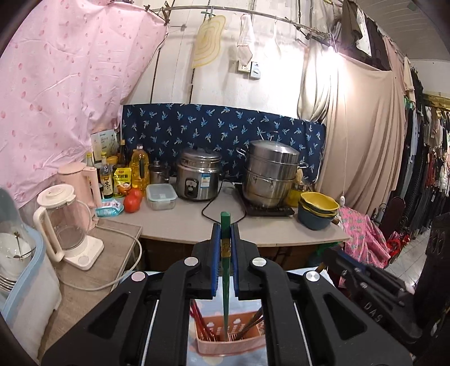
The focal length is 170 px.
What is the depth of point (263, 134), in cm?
111.3
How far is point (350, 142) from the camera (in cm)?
99.6
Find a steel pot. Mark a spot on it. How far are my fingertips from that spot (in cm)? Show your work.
Where the fingertips would meet: pixel (225, 227), depth ≈ 13.1 cm
Steel pot: pixel (264, 192), depth ≈ 85.0 cm
Ahead = object depth - fingertip depth = 85.0 - 13.1 = 71.9 cm
Right of the fingertips ≈ 19.7 cm
Down from the fingertips ≈ 1.4 cm
Straight-line distance = √(ahead² + right² + down²) = √(71.9² + 19.7² + 1.4²) = 74.6 cm
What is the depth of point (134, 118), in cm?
100.0
